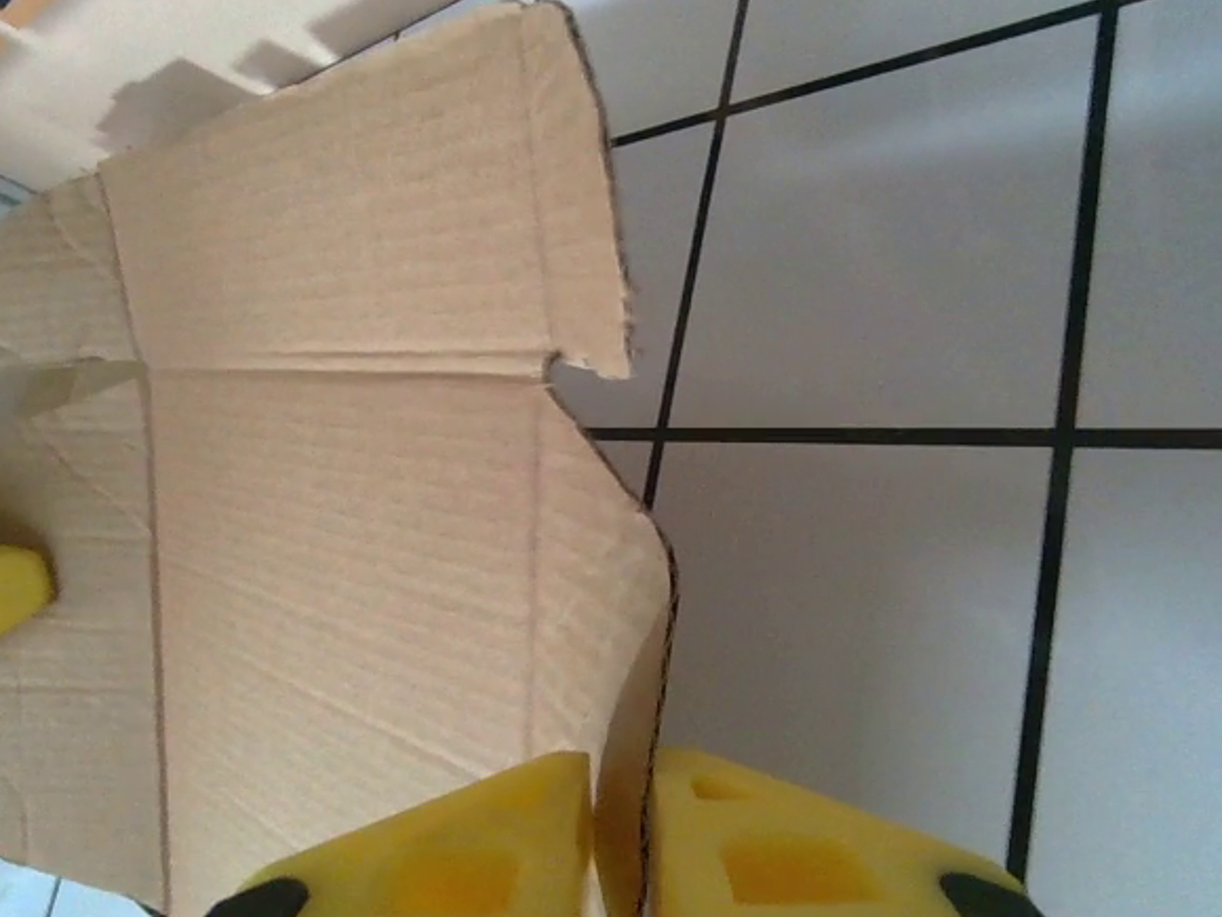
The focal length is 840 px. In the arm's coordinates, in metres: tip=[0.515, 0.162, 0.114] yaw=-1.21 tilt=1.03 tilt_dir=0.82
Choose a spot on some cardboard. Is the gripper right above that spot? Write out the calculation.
Cardboard: at (361, 580)
Spot straight below the gripper: (913, 813)
Error right in the image ≈ -0.069 m
Error up in the image ≈ 0.042 m
Image right, in the arm's axes = (cos(yaw), sin(yaw)) = (cos(-1.21), sin(-1.21)) = (0.353, -0.936)
Image up, in the arm's axes = (-sin(yaw), cos(yaw)) = (0.936, 0.353)
Move = error right × image right + error up × image up = -0.069 × (0.353, -0.936) + 0.042 × (0.936, 0.353) = (0.015, 0.079) m
New position = tip + move = (0.515, 0.162) + (0.015, 0.079) = (0.530, 0.241) m
Length of the move = √(0.015² + 0.079²) = 0.080 m
Lined up (within 0.02 m)? 0.080 ≥ 0.02, so no
